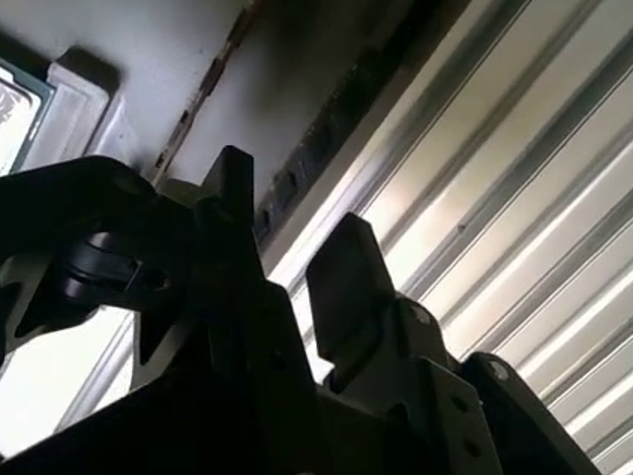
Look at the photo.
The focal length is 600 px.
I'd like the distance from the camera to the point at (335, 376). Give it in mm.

approximately 122 mm

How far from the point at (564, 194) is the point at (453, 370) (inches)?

approximately 4.6 in

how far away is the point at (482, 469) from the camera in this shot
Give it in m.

approximately 0.080 m

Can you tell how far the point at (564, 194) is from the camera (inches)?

approximately 8.1 in

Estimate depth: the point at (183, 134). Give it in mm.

approximately 174 mm

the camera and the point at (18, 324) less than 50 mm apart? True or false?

false

